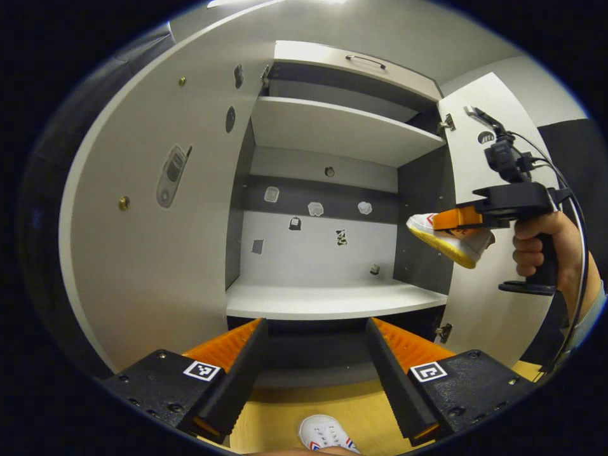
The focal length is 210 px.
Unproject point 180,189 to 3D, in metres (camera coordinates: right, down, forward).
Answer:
(-0.091, -0.032, 0.127)

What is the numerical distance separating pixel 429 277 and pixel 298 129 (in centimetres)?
53.5

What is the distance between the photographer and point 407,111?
1.544ft

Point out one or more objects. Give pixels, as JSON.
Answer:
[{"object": "light wooden floor", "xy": [275, 418]}]

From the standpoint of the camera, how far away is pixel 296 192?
56.1 centimetres

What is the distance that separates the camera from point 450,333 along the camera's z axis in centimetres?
28.8

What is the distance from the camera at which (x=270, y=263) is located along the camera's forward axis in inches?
21.74

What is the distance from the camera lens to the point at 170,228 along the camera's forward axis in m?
0.119

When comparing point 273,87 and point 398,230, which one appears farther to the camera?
point 398,230

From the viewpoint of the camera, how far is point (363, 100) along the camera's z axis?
0.468 m

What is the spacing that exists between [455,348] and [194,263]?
0.485 m

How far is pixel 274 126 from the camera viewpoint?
0.431m

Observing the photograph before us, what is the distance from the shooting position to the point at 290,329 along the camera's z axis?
51.4 centimetres

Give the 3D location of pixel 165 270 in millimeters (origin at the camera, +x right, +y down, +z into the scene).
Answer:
(-94, 31, 111)

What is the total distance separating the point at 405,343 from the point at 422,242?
1.525 ft

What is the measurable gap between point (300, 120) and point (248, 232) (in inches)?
13.80

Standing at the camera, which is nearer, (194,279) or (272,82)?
(194,279)
